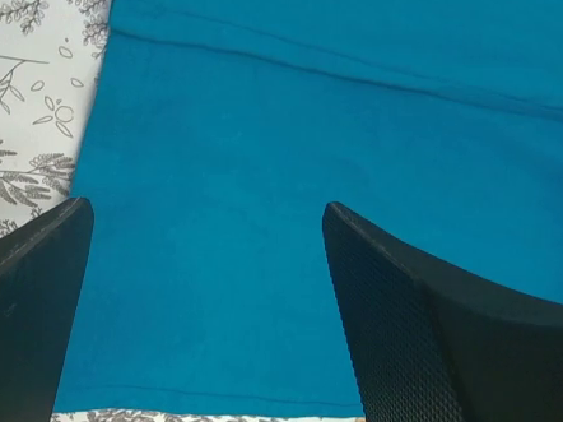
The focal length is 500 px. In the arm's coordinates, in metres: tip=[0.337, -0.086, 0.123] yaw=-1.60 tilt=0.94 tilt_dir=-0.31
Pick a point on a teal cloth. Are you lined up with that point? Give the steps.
Teal cloth: pixel (333, 32)
Where the gripper would land if lowered vertically: (129, 189)
Gap right in the picture: about 0.114 m
Gap up in the picture: about 0.087 m
Picture right, in the arm's axes = (cos(yaw), sin(yaw)) = (cos(-1.60), sin(-1.60)) = (-0.029, -1.000)
Picture up, in the arm's axes = (-sin(yaw), cos(yaw)) = (1.000, -0.029)
Move = gap right * picture right + gap up * picture up = 0.114 * (-0.029, -1.000) + 0.087 * (1.000, -0.029) = (0.084, -0.117) m
New position = tip + move = (0.337, -0.086) + (0.084, -0.117) = (0.421, -0.203) m
Distance to move = sqrt(0.084^2 + (-0.117)^2) = 0.144 m
Lined up (within 0.02 m)? 0.144 >= 0.02, so no
